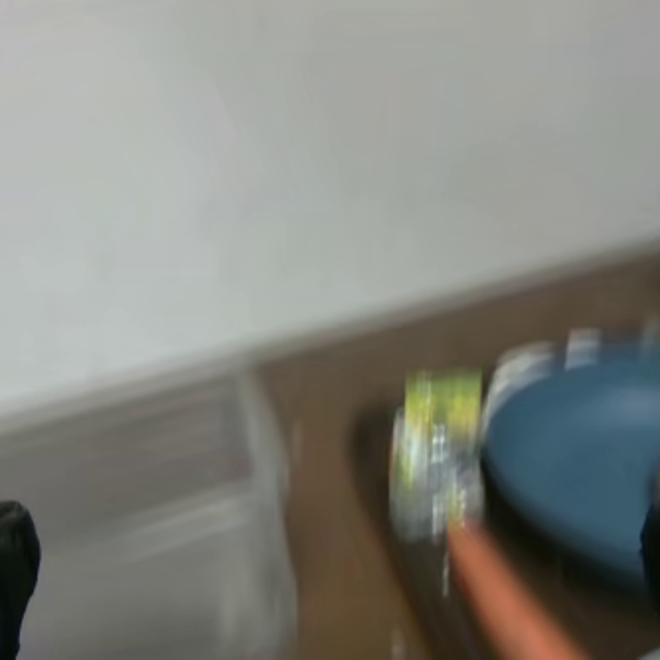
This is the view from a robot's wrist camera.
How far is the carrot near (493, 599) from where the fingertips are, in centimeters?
23.5 centimeters.
